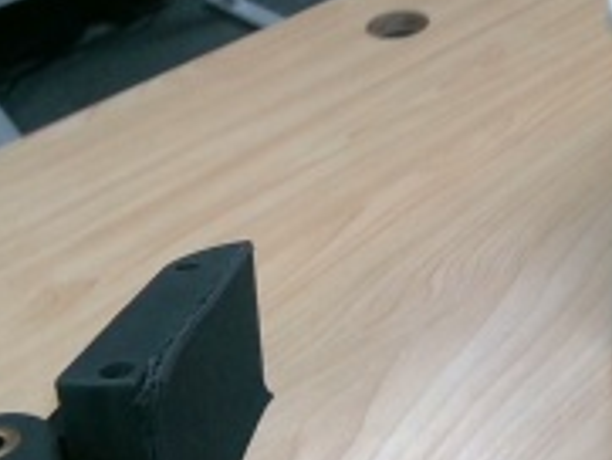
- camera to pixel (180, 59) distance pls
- approx. 217.8 cm
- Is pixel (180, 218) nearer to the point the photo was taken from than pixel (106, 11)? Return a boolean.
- true
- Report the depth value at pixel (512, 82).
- approx. 48.5 cm
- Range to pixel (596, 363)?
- approx. 29.6 cm
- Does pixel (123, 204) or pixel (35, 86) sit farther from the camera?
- pixel (35, 86)
